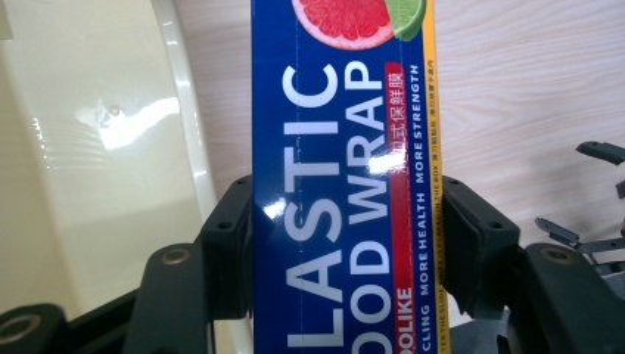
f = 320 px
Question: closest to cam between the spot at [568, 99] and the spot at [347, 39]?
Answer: The spot at [347, 39]

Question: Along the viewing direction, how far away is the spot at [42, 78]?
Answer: Roughly 27.3 centimetres

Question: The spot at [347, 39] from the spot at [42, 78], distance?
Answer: Roughly 30.9 centimetres

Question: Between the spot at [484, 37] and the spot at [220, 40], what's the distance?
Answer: Roughly 29.3 centimetres

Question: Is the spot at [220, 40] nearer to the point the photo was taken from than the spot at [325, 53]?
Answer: Nope

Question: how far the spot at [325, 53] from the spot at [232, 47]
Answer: Roughly 24.6 centimetres

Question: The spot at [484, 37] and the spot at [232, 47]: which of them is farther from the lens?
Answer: The spot at [484, 37]

